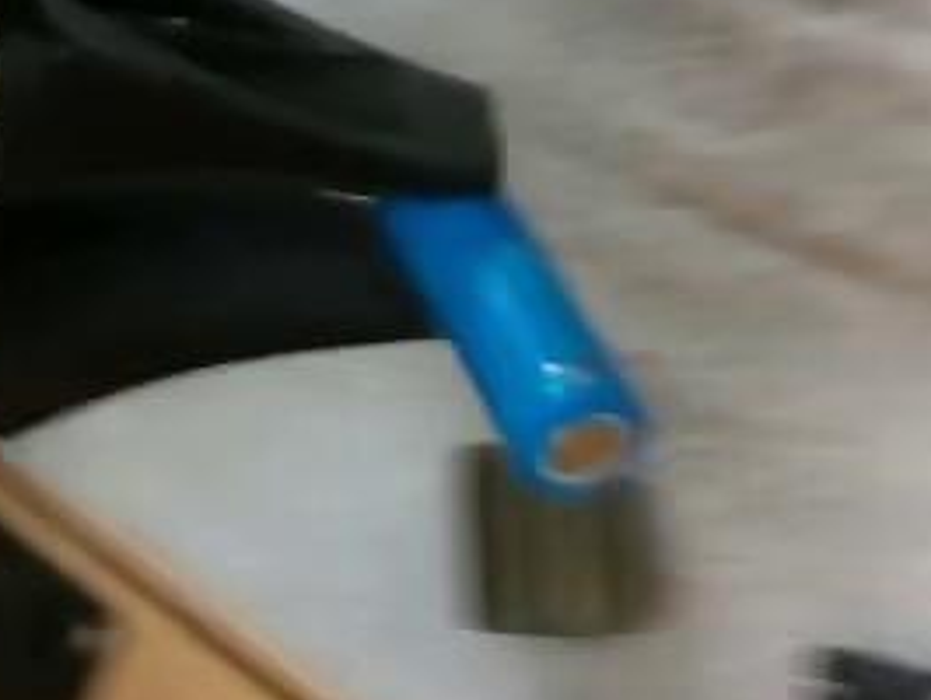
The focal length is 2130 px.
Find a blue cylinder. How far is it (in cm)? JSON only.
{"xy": [547, 379], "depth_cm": 27.9}
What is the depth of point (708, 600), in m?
0.476
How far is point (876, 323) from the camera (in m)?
0.463
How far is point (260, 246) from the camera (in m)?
0.302
